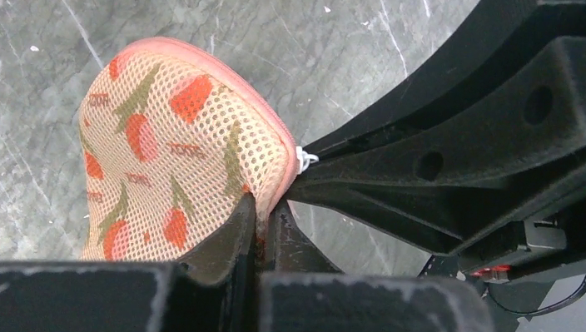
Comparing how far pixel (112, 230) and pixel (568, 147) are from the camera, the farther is pixel (112, 230).
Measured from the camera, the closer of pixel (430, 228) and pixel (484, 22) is pixel (484, 22).
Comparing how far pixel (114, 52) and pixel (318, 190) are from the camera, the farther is pixel (114, 52).
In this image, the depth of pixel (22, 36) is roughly 0.24 metres.
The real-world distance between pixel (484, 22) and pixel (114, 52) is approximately 0.25 metres.
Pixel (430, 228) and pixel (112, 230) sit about 0.15 metres from each other.
